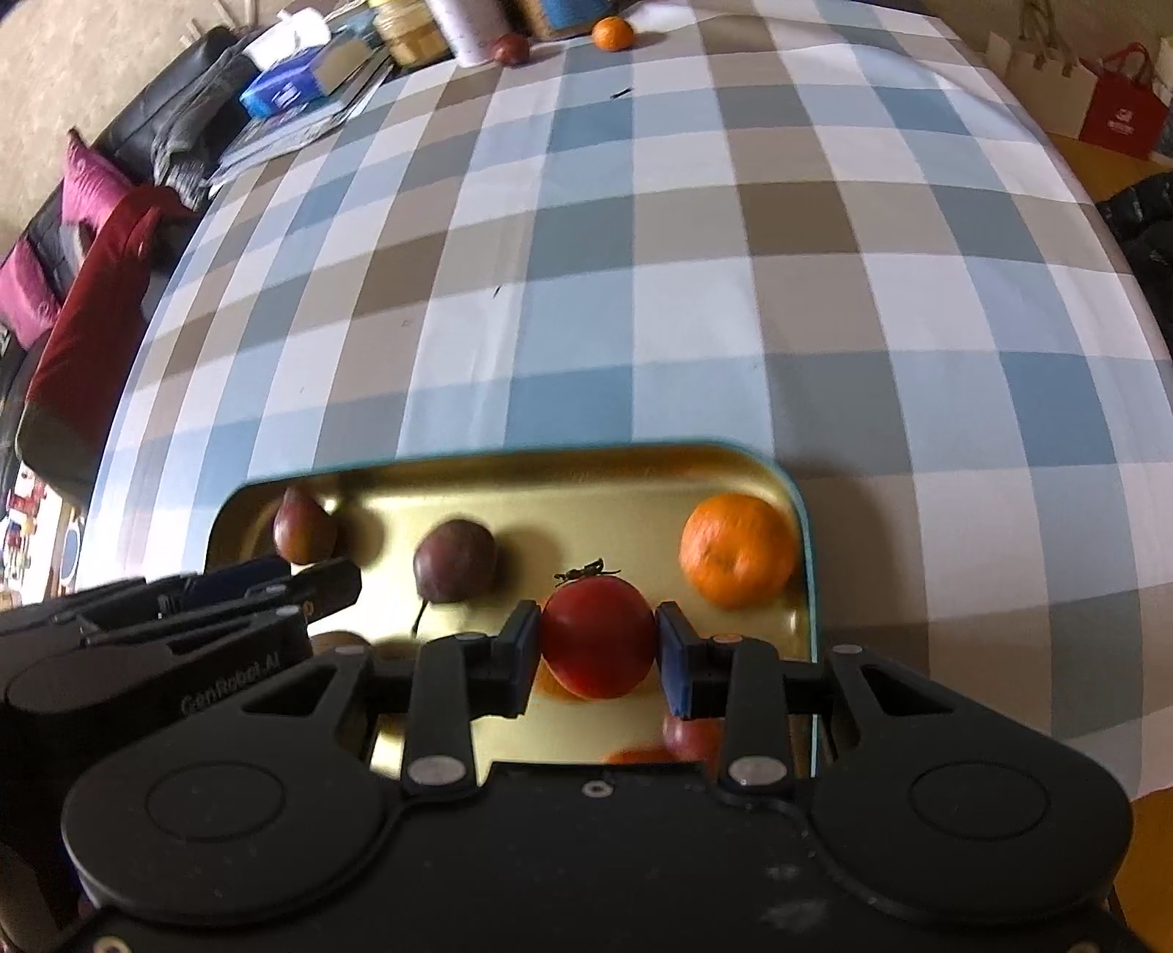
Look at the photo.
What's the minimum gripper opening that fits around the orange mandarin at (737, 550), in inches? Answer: The orange mandarin at (737, 550): about 1.8 inches.
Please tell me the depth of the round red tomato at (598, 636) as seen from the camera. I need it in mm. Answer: Roughly 128 millimeters from the viewpoint.
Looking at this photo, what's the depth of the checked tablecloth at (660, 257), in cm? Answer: Roughly 28.5 centimeters from the viewpoint.
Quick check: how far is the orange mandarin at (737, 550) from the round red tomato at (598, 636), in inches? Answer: That's roughly 3.2 inches.
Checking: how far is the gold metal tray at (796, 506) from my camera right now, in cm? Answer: It's roughly 19.3 centimeters from the lens.
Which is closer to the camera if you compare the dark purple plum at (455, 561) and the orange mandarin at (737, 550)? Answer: The orange mandarin, it seems.
